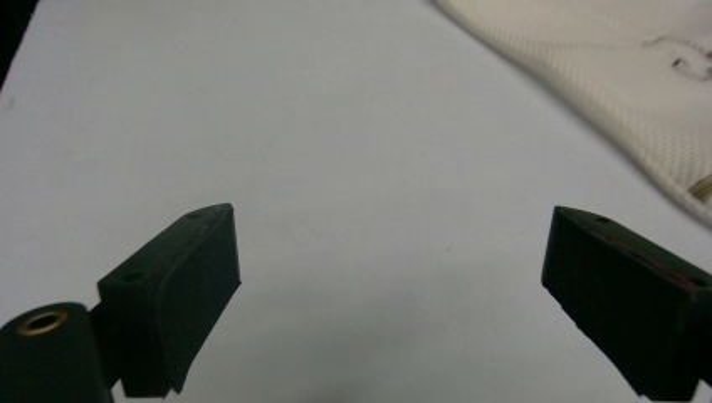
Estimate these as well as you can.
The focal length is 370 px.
Query: closest to cam between pixel [541, 296] and pixel [649, 230]? Answer in a sentence.
Result: Looking at pixel [541, 296] and pixel [649, 230], the camera sits closer to pixel [541, 296].
Query: How far is pixel [565, 329] to pixel [707, 177]? Answer in a sentence.
Result: distance from pixel [565, 329] to pixel [707, 177] is roughly 16.7 cm
Query: Which has the larger distance to the camera, pixel [565, 329] or pixel [691, 207]? Answer in a sentence.
Result: When pixel [565, 329] and pixel [691, 207] are compared by camera distance, the farther is pixel [691, 207].
Query: What distance is there between pixel [691, 207] and pixel [649, 230]? Answer in a sentence.
Result: Measured in 3D, the distance from pixel [691, 207] to pixel [649, 230] is 3.7 cm.
Query: How far is pixel [707, 177] from me, looking through this camera? Answer in a sentence.
Result: The range from the camera to pixel [707, 177] is 23.1 cm.
